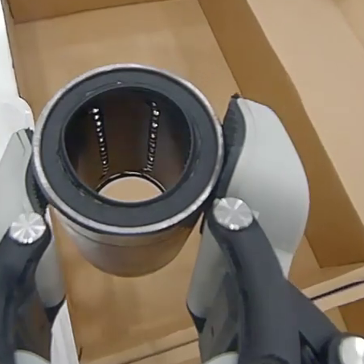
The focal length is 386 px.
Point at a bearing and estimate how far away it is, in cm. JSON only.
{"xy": [125, 235], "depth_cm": 9.7}
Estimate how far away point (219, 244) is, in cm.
8.6
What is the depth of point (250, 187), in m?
0.097
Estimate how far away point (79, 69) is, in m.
0.370
